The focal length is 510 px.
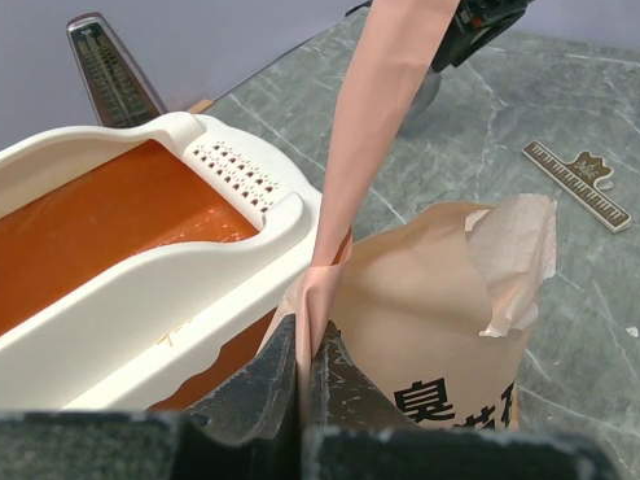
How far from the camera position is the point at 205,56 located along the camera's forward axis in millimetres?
783

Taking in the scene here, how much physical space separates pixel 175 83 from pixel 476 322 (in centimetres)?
70.0

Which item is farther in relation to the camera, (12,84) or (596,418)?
(12,84)

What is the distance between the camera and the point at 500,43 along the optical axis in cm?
74.8

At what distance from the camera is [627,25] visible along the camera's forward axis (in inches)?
26.72

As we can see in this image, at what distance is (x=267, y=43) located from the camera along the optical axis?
85.4 centimetres

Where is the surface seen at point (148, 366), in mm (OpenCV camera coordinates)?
(-109, 81, 321)

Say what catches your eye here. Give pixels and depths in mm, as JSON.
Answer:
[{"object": "tan paper bag", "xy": [439, 331], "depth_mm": 171}, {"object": "litter box", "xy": [117, 331], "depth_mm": 315}]

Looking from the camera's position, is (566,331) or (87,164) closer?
(566,331)

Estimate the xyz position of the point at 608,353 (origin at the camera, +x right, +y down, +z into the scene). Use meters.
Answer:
(0.223, 0.088, 0.379)

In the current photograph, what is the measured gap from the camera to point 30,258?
0.506m

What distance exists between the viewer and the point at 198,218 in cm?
58.3

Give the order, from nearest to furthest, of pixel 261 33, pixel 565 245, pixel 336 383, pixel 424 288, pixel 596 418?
pixel 336 383
pixel 424 288
pixel 596 418
pixel 565 245
pixel 261 33

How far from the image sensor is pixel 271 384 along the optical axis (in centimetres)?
9.3

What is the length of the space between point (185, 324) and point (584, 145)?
0.466 metres

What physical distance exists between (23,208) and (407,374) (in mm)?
449

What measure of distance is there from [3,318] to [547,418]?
20.14 inches

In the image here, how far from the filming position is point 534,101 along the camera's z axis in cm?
62.8
